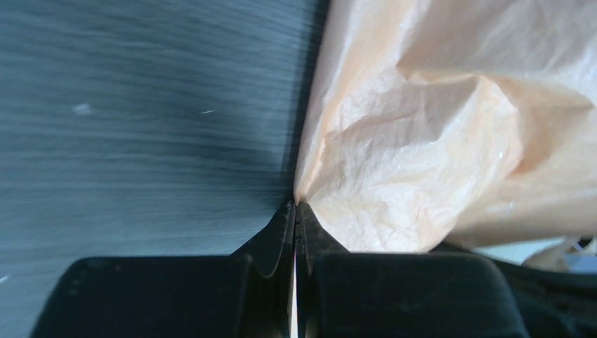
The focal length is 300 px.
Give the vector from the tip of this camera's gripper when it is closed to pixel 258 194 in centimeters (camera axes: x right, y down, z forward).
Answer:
(-1.5, -0.7, -1.1)

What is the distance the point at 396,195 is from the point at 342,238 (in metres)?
0.039

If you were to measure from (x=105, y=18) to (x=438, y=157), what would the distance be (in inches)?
6.26

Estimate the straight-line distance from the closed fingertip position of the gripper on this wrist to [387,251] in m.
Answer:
0.084

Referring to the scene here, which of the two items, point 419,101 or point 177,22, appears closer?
point 177,22

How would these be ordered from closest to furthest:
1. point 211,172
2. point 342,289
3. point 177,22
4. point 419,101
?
1. point 342,289
2. point 177,22
3. point 211,172
4. point 419,101

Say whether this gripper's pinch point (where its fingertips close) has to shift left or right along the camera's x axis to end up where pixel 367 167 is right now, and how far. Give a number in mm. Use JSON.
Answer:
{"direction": "right", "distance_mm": 38}

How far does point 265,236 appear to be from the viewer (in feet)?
0.321

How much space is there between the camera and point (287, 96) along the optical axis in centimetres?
11.7

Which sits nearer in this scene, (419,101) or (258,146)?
(258,146)

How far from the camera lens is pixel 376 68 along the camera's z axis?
0.129 m

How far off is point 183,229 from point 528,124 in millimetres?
201

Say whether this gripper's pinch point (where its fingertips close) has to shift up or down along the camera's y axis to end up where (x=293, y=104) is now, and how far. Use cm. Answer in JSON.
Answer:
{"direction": "up", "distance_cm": 4.4}

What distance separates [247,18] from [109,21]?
3.9 cm

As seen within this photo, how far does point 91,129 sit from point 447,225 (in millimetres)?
209

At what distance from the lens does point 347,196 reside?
158 mm

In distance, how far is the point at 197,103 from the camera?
104 mm

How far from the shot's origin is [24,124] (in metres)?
0.086

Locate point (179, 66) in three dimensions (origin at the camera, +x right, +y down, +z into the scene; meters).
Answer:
(-0.037, -0.032, 0.095)

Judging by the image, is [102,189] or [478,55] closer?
[102,189]

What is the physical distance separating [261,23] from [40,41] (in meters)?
0.060

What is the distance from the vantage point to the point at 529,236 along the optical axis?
0.232 metres

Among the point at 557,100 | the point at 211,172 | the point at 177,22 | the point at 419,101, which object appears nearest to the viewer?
the point at 177,22

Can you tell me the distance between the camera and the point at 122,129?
0.098m

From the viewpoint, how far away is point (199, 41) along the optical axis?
93 millimetres

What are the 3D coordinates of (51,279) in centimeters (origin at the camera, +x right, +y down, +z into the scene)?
(-9.5, 4.3, 11.6)

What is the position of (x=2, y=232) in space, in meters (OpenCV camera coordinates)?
(-0.097, 0.020, 0.099)
